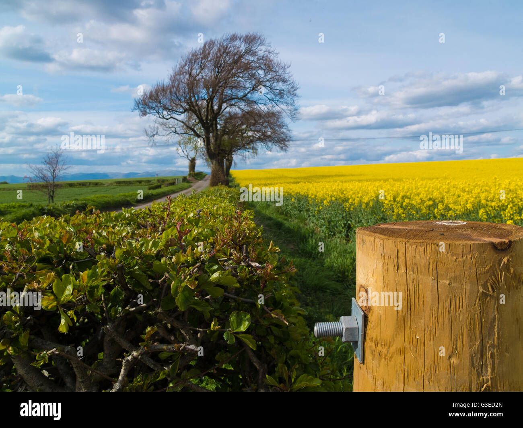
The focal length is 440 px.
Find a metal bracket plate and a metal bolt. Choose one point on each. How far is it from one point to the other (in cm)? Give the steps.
Metal bracket plate: at (360, 330), depth ≈ 33.7 cm
Metal bolt: at (346, 330), depth ≈ 34.4 cm
Difference in the image plane ≈ 1.0 cm
Depth difference = 34.4 - 33.7 = 0.7 cm
Total distance = sqrt(difference in the image plane^2 + depth difference^2) = sqrt(1.0^2 + 0.7^2) = 1.2 cm
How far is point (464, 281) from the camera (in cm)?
30.1
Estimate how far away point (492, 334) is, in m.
0.304
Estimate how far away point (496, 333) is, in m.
0.305
